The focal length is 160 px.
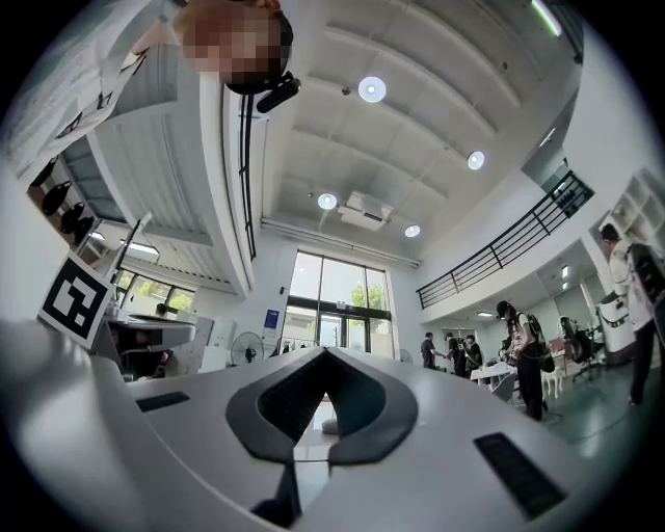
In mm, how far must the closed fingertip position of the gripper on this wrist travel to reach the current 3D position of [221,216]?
2144

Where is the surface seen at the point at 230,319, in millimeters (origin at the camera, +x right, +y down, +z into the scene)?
(-2344, 1164, 3256)

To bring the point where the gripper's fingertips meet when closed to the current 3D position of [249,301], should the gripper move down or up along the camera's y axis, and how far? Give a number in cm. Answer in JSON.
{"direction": "down", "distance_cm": 73.7}

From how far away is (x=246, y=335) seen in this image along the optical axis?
272.2 cm

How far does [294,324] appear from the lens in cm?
395.6

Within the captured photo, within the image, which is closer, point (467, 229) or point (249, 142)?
point (249, 142)

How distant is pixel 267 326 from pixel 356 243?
3690mm

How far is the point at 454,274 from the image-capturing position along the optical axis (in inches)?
163.79

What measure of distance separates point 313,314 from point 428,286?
13.448 feet

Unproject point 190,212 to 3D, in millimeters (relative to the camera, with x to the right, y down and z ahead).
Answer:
(-2138, -888, 1869)

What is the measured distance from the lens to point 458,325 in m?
5.18

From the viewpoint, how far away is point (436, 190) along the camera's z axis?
4394 mm

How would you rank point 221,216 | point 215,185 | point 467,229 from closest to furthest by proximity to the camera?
point 215,185 → point 221,216 → point 467,229

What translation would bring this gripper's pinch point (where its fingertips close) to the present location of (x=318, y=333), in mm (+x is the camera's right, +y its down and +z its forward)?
(-297, 1638, 3942)

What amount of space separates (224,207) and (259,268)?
2.69m

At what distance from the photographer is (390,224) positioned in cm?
563.8

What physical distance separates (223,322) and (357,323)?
3545 mm

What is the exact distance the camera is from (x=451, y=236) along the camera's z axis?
4.49m

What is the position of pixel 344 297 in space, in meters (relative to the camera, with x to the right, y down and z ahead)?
(0.453, 0.858, 4.812)

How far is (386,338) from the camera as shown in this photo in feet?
14.84

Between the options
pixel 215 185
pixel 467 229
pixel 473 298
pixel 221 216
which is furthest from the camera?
pixel 467 229

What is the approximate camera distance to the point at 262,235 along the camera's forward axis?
4713 mm

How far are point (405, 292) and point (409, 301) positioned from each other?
1.197 feet

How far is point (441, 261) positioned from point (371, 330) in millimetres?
3367

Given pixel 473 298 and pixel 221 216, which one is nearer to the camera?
pixel 221 216

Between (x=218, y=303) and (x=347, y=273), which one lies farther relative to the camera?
(x=347, y=273)

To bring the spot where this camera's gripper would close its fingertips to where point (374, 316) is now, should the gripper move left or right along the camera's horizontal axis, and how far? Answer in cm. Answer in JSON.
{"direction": "right", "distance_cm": 141.5}
